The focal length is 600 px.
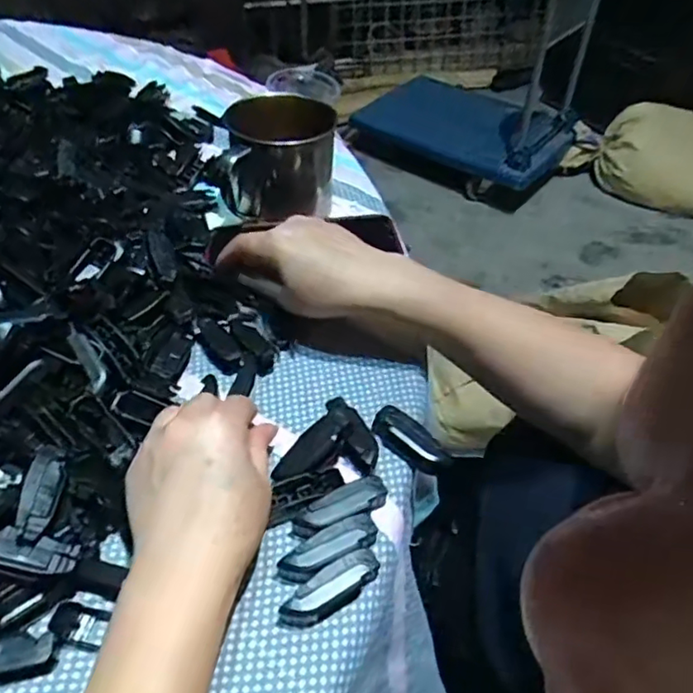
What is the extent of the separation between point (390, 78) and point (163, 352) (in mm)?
2561

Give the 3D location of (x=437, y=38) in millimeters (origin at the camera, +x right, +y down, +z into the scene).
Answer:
(397, -1339, 2610)

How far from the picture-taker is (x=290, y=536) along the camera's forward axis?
0.336 m

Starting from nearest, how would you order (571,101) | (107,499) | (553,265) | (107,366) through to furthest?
(107,499)
(107,366)
(553,265)
(571,101)

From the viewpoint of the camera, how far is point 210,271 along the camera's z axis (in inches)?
18.41

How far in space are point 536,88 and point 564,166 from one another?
298 millimetres

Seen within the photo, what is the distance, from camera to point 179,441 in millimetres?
293

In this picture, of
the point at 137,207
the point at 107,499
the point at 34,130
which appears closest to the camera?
the point at 107,499

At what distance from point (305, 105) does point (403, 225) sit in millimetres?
1503

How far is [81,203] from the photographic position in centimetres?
47.3

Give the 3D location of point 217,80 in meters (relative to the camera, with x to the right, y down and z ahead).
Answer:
(-0.161, -0.334, 0.754)

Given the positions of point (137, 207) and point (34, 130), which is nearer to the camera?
point (137, 207)

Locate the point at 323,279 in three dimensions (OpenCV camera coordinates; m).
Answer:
(-0.015, -0.044, 0.393)

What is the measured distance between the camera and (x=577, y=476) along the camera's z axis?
17.38 inches

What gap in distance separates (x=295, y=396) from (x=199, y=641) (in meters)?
0.180

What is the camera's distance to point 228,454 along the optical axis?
29.2cm

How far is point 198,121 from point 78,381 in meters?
0.400

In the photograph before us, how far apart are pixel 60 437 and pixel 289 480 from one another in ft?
0.428

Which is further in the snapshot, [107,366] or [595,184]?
[595,184]

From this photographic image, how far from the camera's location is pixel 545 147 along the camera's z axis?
6.836ft

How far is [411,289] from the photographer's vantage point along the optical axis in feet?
1.290

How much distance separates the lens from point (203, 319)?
17.09 inches

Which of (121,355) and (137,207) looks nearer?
(121,355)
